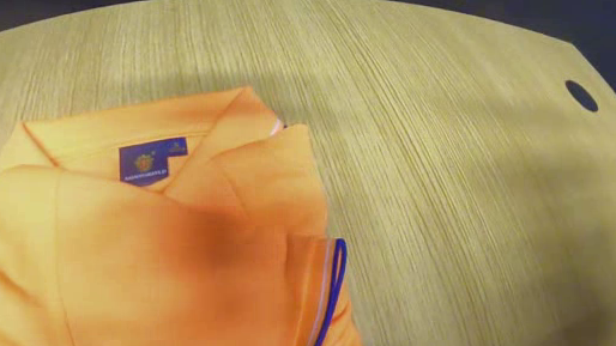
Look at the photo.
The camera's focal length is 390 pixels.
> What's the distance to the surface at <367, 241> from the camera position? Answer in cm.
Estimated at 20.2 centimetres.
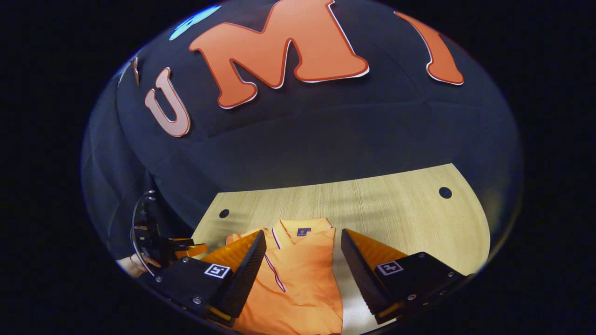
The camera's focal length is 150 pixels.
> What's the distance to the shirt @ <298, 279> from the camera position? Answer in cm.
Estimated at 26.2 centimetres.
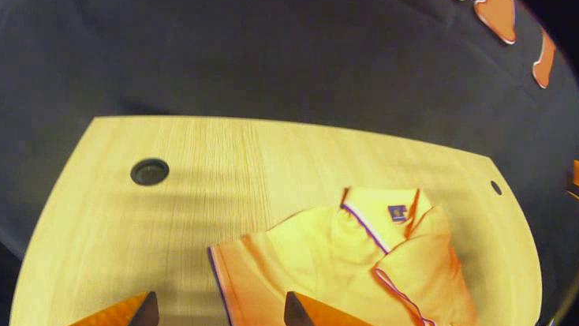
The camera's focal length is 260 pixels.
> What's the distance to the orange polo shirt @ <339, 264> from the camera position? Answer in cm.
Estimated at 27.3 centimetres.
